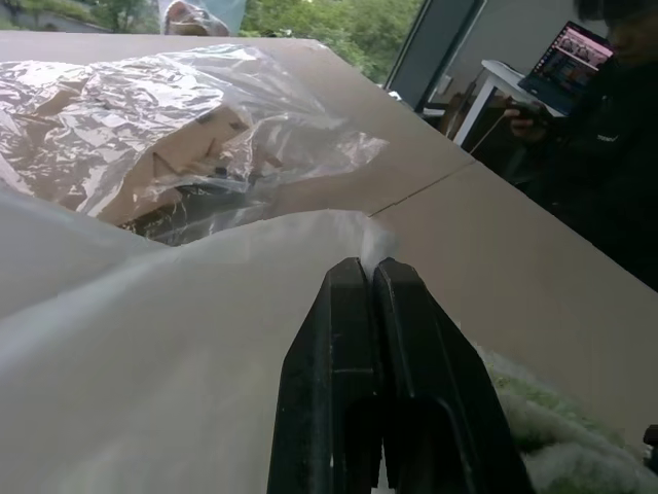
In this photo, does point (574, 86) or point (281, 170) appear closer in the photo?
point (281, 170)

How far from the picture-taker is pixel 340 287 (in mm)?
77

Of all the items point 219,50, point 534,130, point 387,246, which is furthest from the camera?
point 534,130

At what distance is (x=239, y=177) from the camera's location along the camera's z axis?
0.33 metres

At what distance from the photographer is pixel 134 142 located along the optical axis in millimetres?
303

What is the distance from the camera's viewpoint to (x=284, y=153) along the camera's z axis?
38.5 centimetres

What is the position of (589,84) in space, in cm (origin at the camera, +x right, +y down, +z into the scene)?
(60.2, -38.2, 92.3)

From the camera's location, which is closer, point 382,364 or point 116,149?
point 382,364

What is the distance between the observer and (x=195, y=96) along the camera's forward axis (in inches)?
14.46

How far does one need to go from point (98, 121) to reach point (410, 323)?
12.90 inches

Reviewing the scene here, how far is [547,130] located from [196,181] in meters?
0.90

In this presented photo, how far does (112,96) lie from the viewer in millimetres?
332

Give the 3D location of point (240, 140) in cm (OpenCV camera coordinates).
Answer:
(-7.8, -9.7, 35.8)

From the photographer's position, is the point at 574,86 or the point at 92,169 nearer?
the point at 92,169

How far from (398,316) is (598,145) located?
99.8 centimetres

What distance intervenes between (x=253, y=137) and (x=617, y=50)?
91.8 centimetres

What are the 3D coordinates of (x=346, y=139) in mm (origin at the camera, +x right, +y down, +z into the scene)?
(20, -123, 450)

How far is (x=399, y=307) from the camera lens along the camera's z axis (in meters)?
0.07

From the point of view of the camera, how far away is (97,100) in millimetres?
325

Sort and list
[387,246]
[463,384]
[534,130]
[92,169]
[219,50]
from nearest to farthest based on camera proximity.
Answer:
1. [463,384]
2. [387,246]
3. [92,169]
4. [219,50]
5. [534,130]

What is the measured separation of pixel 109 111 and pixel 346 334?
1.093ft

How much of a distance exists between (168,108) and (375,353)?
34.0 centimetres

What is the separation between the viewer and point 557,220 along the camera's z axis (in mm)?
705
